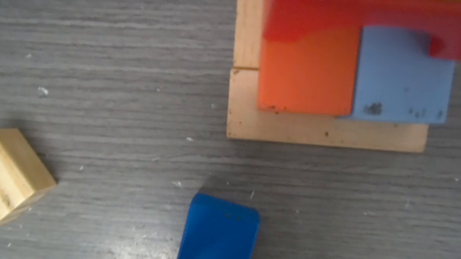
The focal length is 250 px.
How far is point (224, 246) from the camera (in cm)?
9.9
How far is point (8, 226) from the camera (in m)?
0.12
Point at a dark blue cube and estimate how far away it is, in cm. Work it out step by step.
Position in the image: (217, 240)
Endpoints: (183, 231), (252, 252)
Size in the image = √((252 − 183)² + (252 − 231)²) = 72 px
True size ≈ 2.8 cm
Distance from the camera = focal length × true size / size in the image = 250 × 2.8 / 72 = 9.7 cm
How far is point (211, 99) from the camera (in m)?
0.11
